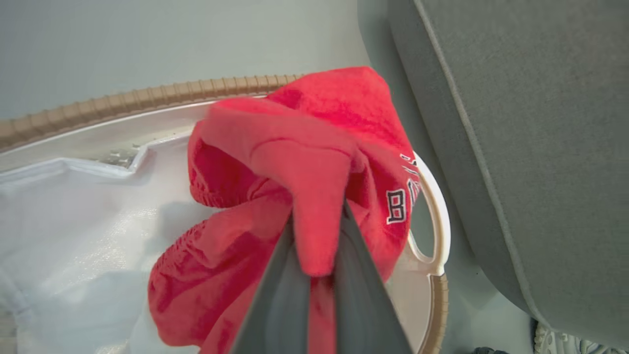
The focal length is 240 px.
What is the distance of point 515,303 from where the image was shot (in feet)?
1.069

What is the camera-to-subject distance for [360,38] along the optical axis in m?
0.400

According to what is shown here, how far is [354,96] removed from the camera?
141 mm

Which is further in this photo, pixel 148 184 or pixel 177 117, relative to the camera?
pixel 148 184

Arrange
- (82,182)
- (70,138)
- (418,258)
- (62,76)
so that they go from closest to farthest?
1. (70,138)
2. (82,182)
3. (418,258)
4. (62,76)

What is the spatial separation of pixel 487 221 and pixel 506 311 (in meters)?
0.255

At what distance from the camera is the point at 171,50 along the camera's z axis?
10.79 inches

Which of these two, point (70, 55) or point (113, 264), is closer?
point (113, 264)

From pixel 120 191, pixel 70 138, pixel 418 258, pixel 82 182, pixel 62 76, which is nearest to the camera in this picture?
pixel 70 138

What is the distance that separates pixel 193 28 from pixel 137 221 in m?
0.237

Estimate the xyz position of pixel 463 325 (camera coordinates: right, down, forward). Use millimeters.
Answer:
(238, 253, 378)

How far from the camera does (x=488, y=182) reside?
0.288m

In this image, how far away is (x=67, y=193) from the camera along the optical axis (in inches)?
5.52

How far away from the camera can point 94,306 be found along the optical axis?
0.551ft

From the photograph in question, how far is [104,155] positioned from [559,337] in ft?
2.347

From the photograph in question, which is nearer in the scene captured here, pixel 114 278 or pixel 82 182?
pixel 82 182

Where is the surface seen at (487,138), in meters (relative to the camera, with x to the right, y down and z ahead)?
(0.198, -0.036, 0.273)

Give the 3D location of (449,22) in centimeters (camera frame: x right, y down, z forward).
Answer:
(15.2, -16.7, 26.8)

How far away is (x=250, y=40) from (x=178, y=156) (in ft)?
0.697

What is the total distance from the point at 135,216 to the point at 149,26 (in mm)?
223

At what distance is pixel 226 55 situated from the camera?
30.0 centimetres

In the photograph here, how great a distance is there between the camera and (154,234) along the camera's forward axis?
19.6cm

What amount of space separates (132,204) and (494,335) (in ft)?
1.872
